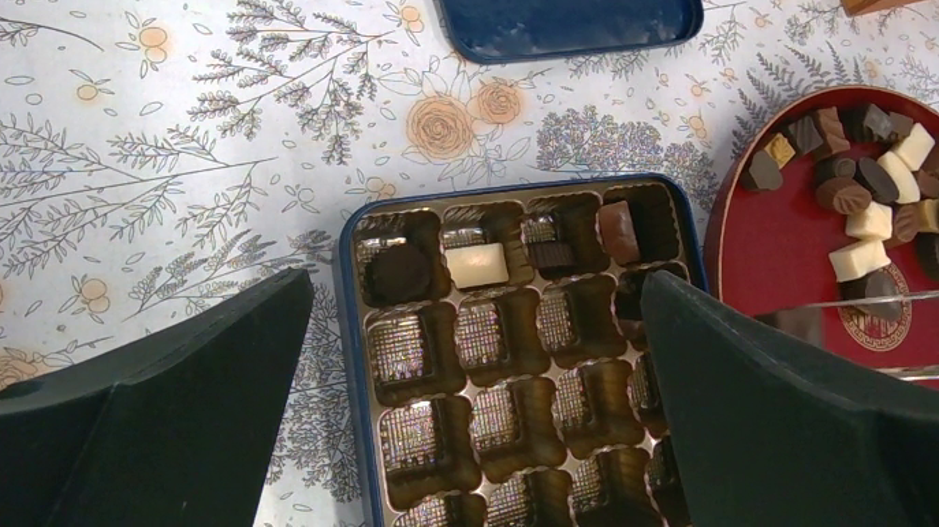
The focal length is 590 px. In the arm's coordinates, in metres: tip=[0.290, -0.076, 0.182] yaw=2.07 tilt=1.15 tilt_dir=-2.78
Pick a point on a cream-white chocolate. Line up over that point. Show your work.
Cream-white chocolate: pixel (859, 260)
Where the gripper would land: (394, 314)
Error right in the image ≈ 0.315 m
Error up in the image ≈ 0.046 m
Image right, in the arm's axes = (cos(yaw), sin(yaw)) = (cos(2.07), sin(2.07)) = (-0.479, 0.878)
Image up, in the arm's axes = (-sin(yaw), cos(yaw)) = (-0.878, -0.479)
Move = error right · image right + error up · image up = 0.315 · (-0.479, 0.878) + 0.046 · (-0.878, -0.479) = (-0.191, 0.255) m
Goal = tip + move = (0.290, -0.076) + (-0.191, 0.255) = (0.099, 0.179) m
Length of the move = √((-0.191)² + 0.255²) = 0.319 m
Lined up already (within 0.02 m)? 0.319 ≥ 0.02, so no
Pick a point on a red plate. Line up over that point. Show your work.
Red plate: pixel (774, 236)
Where the gripper would land: (394, 314)
Error right in the image ≈ 0.259 m
Error up in the image ≈ 0.061 m
Image right, in the arm's axes = (cos(yaw), sin(yaw)) = (cos(2.07), sin(2.07)) = (-0.479, 0.878)
Image up, in the arm's axes = (-sin(yaw), cos(yaw)) = (-0.878, -0.479)
Move = error right · image right + error up · image up = 0.259 · (-0.479, 0.878) + 0.061 · (-0.878, -0.479) = (-0.178, 0.198) m
Goal = tip + move = (0.290, -0.076) + (-0.178, 0.198) = (0.112, 0.122) m
Length of the move = √((-0.178)² + 0.198²) = 0.266 m
Lined up already (within 0.02 m)? 0.266 ≥ 0.02, so no
